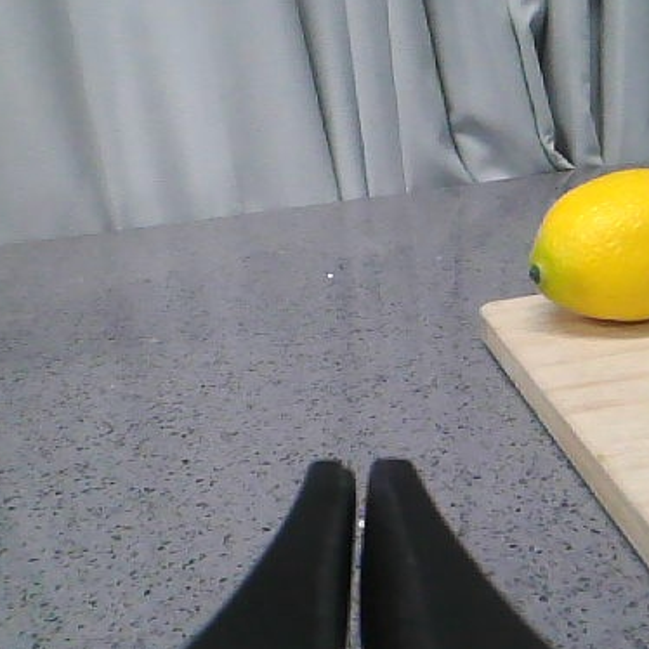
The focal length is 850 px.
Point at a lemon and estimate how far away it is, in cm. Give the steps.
Pixel: (632, 243)
Endpoints: (629, 169), (629, 320)
Span in the image = 320 - 169 = 151 px
Actual span: about 6.6 cm
Distance = focal length * actual span / span in the image = 850 * 6.6 / 151 = 37.2 cm
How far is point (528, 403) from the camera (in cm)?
35.8
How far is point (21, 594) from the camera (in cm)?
27.8
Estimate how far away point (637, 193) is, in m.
0.356
